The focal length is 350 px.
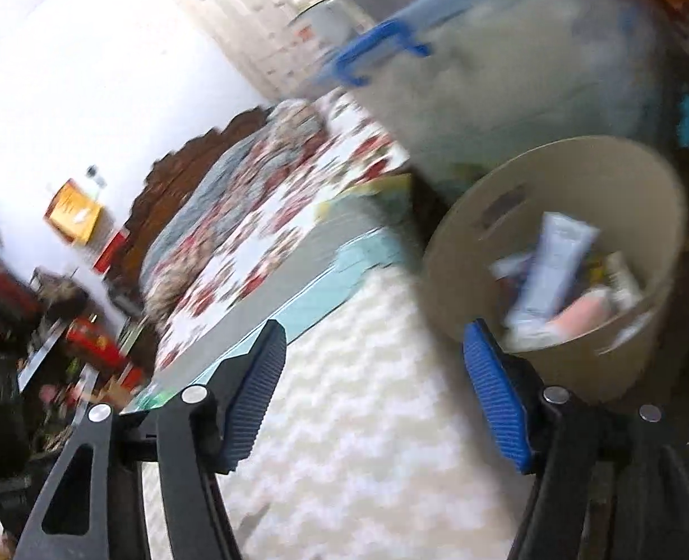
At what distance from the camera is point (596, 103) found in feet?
0.76

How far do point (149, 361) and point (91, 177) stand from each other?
53.27 inches

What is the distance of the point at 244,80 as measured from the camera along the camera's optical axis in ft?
7.27

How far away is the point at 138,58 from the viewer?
1.83 meters

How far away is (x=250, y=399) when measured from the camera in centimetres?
8.8

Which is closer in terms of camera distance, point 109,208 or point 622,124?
point 622,124

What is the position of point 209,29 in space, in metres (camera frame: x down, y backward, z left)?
(-1.774, -1.893, 1.044)

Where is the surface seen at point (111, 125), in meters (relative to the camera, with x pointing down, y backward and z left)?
(-1.043, -1.895, 1.722)

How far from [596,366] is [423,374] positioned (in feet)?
0.40

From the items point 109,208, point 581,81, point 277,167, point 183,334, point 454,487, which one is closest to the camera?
point 454,487

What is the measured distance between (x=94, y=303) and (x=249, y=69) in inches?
80.61

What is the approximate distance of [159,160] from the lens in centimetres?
208.9

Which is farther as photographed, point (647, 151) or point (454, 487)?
point (647, 151)

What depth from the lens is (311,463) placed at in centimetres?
22.1

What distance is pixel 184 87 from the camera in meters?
2.06

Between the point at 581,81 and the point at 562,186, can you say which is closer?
the point at 581,81

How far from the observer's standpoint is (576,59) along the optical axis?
206 millimetres

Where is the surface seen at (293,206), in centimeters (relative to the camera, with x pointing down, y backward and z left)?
(-22.6, -106.0, 16.2)

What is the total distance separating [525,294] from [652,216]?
14.3 centimetres

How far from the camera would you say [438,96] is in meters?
0.36

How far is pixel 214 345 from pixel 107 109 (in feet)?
7.88

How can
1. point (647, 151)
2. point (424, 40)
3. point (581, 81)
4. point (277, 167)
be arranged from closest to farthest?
point (647, 151) → point (581, 81) → point (424, 40) → point (277, 167)

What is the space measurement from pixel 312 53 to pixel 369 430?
1.73m
